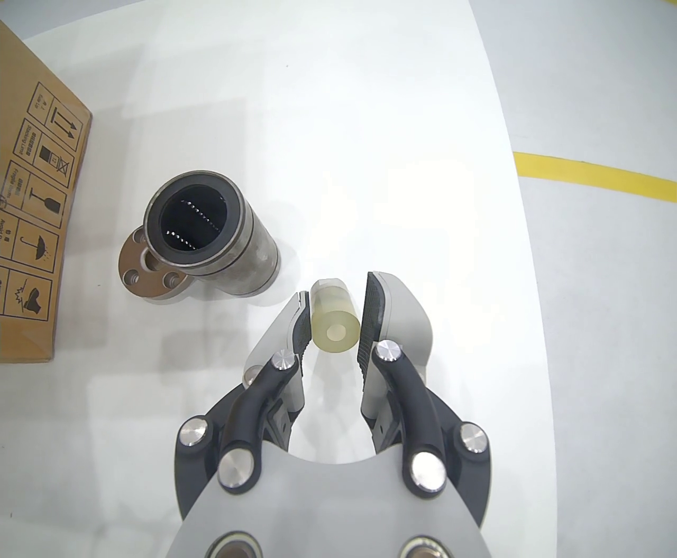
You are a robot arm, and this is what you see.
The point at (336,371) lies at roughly 0.178 metres from the camera.
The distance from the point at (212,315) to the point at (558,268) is 0.996 metres.
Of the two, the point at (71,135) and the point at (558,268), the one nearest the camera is the point at (71,135).
